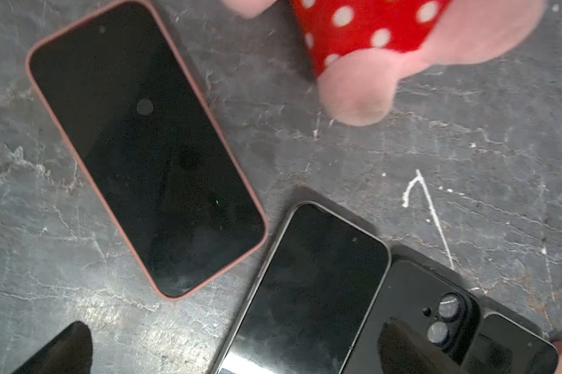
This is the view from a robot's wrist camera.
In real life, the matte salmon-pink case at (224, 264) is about 6.0 in long.
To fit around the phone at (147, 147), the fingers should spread 2.9 in.
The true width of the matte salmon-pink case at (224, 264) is 2.9 in.
